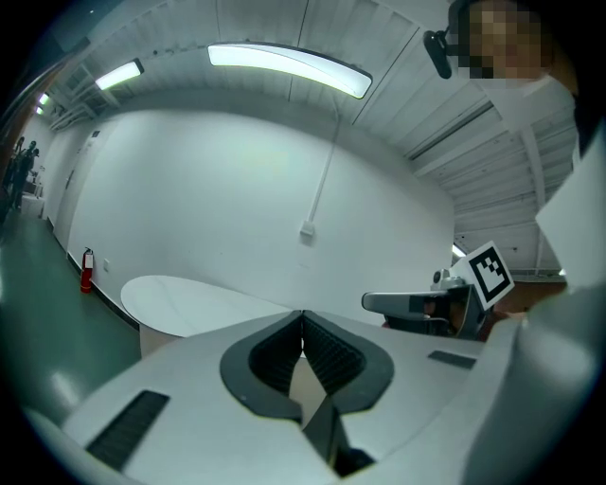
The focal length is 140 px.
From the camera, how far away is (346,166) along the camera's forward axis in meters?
1.12

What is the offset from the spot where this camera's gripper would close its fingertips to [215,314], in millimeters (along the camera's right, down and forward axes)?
(-398, 275, 430)

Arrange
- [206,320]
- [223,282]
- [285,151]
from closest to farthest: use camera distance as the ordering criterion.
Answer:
1. [206,320]
2. [223,282]
3. [285,151]

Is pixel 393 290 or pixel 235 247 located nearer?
pixel 235 247

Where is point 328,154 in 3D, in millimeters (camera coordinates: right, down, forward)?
(216, -734, 1106)

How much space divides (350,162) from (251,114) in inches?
40.56

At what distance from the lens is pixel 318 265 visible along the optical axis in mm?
1018

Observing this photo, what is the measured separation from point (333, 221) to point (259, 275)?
0.67 m

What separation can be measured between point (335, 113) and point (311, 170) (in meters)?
0.72

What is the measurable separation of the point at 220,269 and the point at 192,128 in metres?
1.34

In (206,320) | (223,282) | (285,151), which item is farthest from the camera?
(285,151)

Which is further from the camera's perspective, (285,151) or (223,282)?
(285,151)

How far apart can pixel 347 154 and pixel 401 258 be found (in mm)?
1059

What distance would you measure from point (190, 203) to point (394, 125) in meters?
1.93

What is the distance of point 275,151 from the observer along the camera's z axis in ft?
3.40

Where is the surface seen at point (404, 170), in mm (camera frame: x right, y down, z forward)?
(1091, -747, 1253)

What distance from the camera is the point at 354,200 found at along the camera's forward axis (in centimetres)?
110.8

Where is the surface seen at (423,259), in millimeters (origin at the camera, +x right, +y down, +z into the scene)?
(1239, 190, 1206)

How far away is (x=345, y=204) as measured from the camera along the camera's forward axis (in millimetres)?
1091

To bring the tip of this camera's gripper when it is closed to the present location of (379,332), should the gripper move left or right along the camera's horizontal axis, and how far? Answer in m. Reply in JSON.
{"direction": "right", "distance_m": 0.035}

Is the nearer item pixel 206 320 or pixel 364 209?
pixel 206 320

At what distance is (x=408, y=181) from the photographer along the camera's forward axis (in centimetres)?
124.8

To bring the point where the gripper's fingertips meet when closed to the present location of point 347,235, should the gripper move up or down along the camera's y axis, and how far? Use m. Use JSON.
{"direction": "up", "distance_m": 0.094}

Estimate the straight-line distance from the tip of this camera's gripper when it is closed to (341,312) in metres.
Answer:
1.08

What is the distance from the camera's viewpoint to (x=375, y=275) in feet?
3.57

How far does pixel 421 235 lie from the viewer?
1220mm

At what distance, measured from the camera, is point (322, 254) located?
1.03 m
